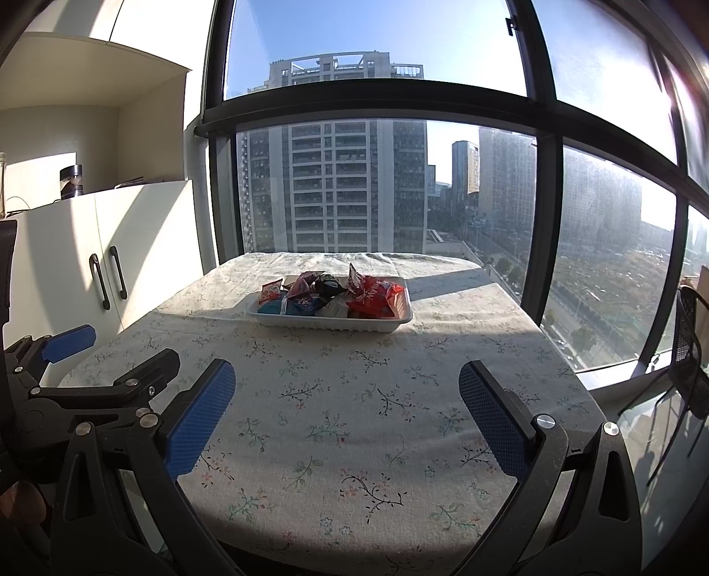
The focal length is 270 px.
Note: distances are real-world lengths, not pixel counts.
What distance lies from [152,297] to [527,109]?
1.25m

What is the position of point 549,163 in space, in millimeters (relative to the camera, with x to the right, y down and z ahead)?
(664, -396, 645)

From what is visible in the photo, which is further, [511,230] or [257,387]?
[511,230]

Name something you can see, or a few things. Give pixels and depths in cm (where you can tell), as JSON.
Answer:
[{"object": "white ribbed tray", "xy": [330, 324], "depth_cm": 42.7}, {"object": "large red bag", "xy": [375, 295], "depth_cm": 43.1}, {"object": "dark mesh chair", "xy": [691, 355]}, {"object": "floral cloth", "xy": [346, 399], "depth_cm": 29.3}]

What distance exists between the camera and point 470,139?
737mm

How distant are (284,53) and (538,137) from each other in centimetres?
93.7

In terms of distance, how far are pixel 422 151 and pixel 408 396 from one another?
2.490 ft

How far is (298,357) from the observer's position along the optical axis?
1.217ft

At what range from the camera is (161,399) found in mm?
266

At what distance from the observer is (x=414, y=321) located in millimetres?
457

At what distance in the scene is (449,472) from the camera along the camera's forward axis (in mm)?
190

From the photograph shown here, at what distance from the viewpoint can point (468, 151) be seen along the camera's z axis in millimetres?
752

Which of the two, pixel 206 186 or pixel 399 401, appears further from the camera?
pixel 206 186

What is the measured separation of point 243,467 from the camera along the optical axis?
199 millimetres

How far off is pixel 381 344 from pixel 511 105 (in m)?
0.81

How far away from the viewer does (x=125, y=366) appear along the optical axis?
31.5 centimetres

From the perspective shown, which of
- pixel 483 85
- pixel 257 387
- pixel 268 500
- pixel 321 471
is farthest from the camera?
pixel 483 85

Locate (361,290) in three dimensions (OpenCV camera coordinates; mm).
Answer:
(28, 10, 480)
